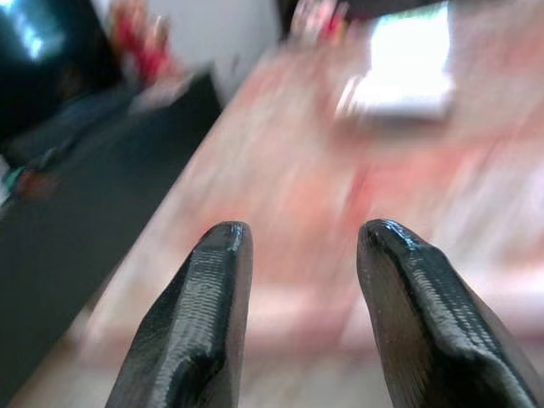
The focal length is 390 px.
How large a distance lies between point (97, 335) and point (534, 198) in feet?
0.974

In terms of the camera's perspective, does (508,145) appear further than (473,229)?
Yes

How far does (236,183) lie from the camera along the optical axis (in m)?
0.371

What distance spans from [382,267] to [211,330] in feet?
0.132

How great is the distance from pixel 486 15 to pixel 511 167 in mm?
787

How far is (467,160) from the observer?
0.311 meters

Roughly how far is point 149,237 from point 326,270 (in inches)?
6.32

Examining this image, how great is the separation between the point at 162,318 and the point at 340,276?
0.592 ft

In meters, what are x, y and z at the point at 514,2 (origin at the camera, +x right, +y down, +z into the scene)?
(0.585, -0.487, 0.905)

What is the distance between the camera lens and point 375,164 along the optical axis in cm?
33.9

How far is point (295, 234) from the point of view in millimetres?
276

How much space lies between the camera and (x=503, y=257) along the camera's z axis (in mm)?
213

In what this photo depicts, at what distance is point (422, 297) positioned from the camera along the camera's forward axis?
0.208 feet

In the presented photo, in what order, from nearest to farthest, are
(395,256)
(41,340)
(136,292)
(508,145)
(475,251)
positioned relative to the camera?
(395,256) < (475,251) < (136,292) < (508,145) < (41,340)

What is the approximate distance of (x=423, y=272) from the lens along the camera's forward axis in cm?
6.8

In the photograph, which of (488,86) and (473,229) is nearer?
(473,229)

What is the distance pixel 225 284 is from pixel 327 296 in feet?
0.533

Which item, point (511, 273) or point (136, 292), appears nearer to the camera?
point (511, 273)

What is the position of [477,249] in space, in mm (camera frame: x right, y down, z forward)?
(121, 27, 223)

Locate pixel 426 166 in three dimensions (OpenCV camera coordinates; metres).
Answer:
(0.129, -0.032, 0.316)

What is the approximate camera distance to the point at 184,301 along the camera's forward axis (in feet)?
0.206

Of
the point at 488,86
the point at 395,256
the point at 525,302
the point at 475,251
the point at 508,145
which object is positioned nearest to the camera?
the point at 395,256

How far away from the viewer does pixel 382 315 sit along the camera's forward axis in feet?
0.273
